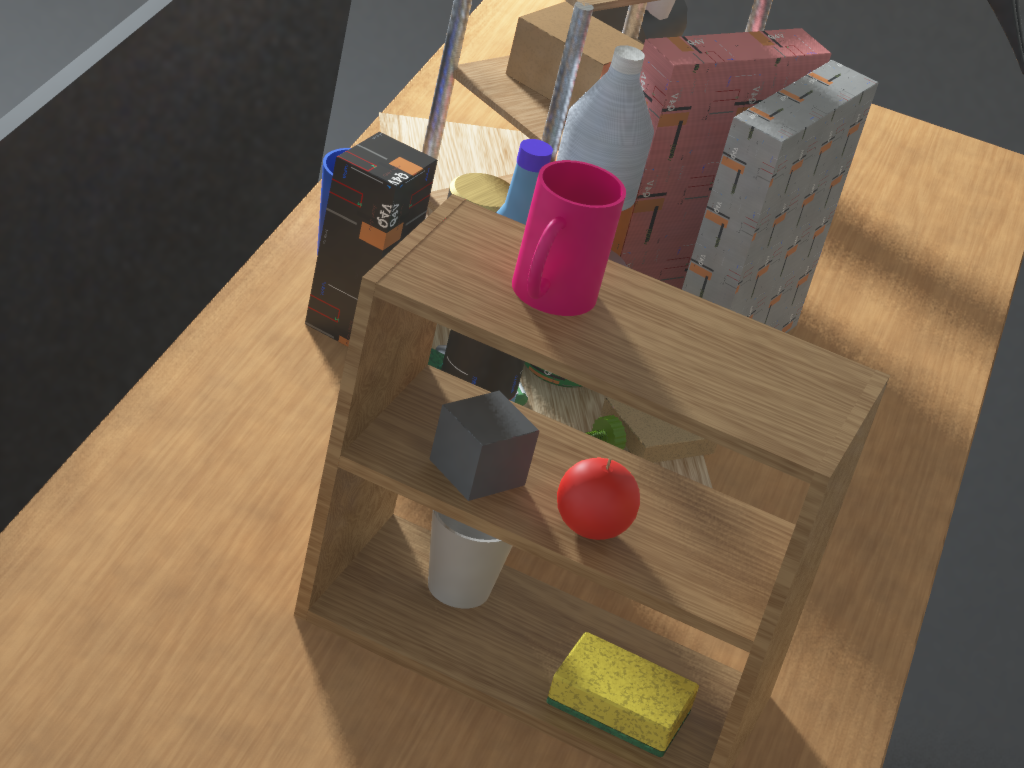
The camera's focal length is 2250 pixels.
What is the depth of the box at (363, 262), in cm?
223.9
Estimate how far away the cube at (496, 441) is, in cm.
188.8
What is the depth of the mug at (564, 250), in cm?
172.7
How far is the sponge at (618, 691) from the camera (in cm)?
183.3
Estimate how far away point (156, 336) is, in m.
2.809
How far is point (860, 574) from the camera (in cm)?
210.8
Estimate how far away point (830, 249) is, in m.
2.601
